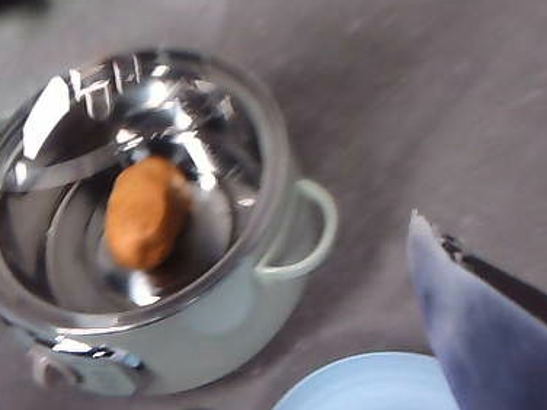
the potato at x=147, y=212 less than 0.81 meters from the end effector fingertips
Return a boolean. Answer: true
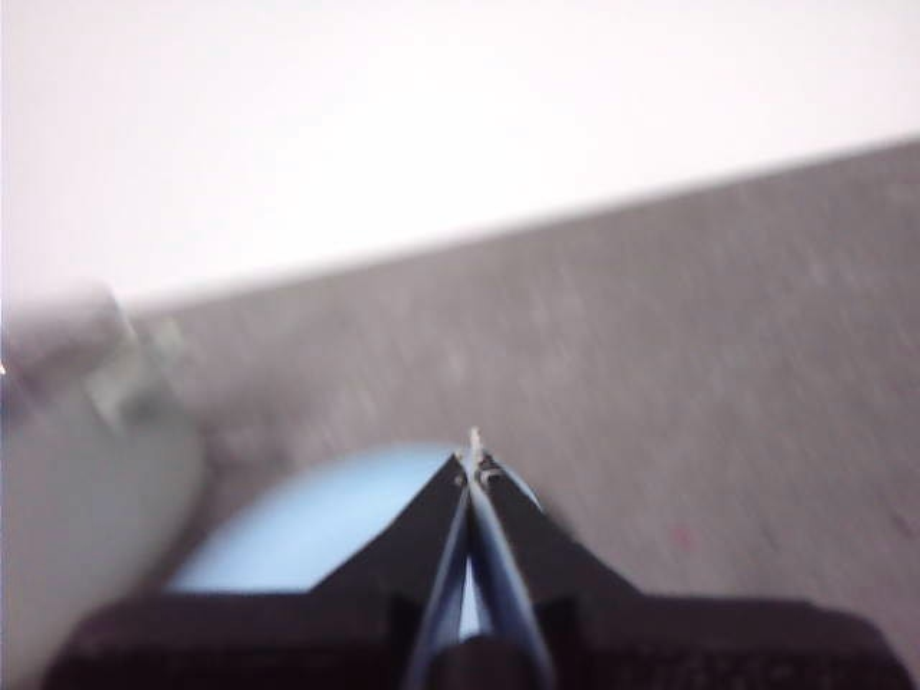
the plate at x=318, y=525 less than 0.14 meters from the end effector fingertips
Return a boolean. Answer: false
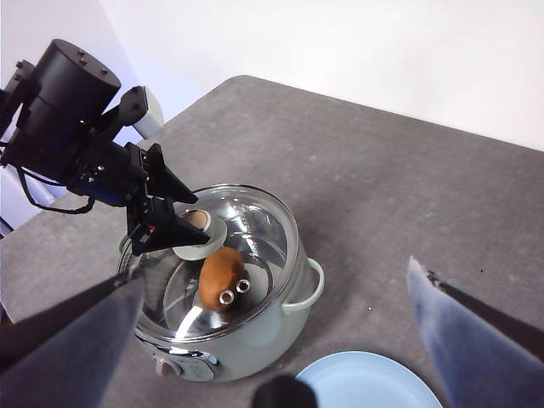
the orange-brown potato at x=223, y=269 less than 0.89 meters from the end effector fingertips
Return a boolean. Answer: true
